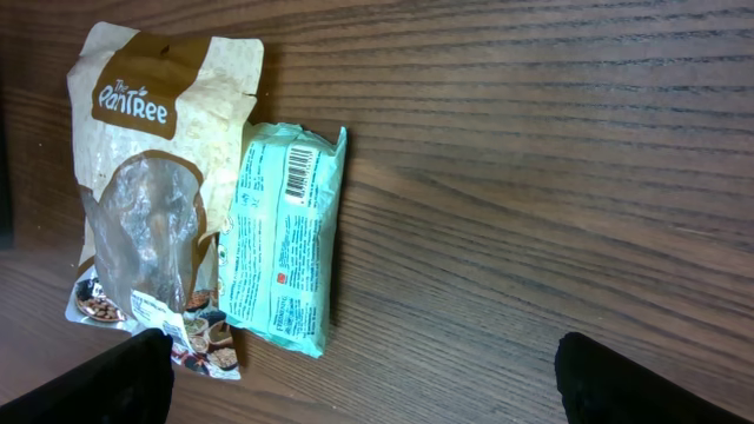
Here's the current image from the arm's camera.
Input: If you stood behind the lens, would the teal packet seen at (x=278, y=229) be on your right compared to the brown snack pouch?
Output: Yes
Input: If the photo were mistakenly rotated 180 degrees and then flipped left-to-right, which side of centre would the brown snack pouch be on, left or right?
Output: Left
